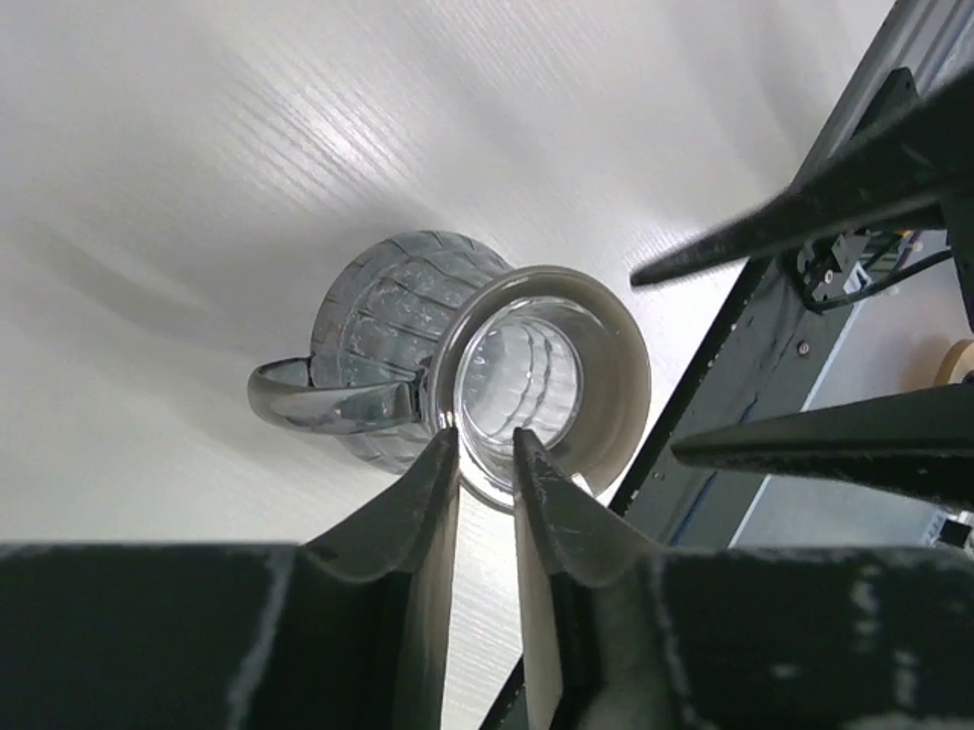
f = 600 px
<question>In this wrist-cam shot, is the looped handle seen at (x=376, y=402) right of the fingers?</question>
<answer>No.</answer>
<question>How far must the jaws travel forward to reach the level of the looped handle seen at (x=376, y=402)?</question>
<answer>3.5 centimetres.</answer>
